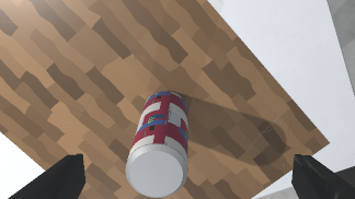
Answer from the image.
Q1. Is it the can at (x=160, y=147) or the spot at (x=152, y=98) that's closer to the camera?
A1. can at (x=160, y=147)

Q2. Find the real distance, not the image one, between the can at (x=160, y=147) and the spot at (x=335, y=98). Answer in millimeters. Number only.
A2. 239

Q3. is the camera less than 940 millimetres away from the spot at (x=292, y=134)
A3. Yes.

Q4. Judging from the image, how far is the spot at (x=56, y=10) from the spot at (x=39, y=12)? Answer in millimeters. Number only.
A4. 20

